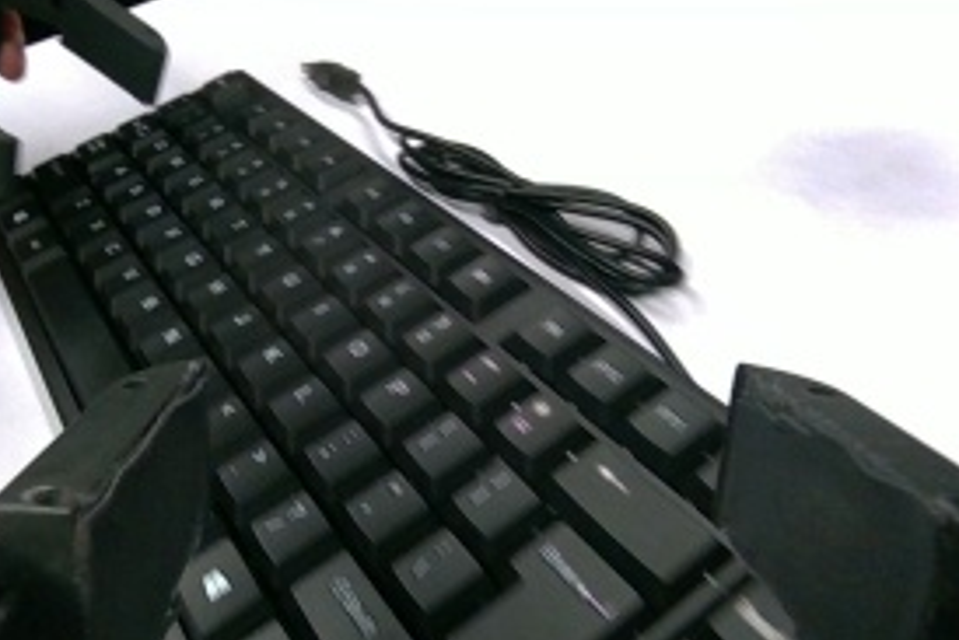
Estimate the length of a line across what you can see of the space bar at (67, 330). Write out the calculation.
Actual size ≈ 1.7 cm
Endpoints: (50, 339), (100, 314)
Apparent size = √((100 − 50)² + (339 − 314)²) = 56 px
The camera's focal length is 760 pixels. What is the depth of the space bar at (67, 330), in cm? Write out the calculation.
Distance from the camera = focal length × actual size / apparent size = 760 × 1.7 / 56 = 23.1 cm
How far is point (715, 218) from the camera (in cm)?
23.8
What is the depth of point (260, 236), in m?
0.242
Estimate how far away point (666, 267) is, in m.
0.216
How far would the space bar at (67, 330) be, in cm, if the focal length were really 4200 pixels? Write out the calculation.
Distance from the camera = focal length × actual size / apparent size = 4200 × 1.7 / 56 = 127.5 cm
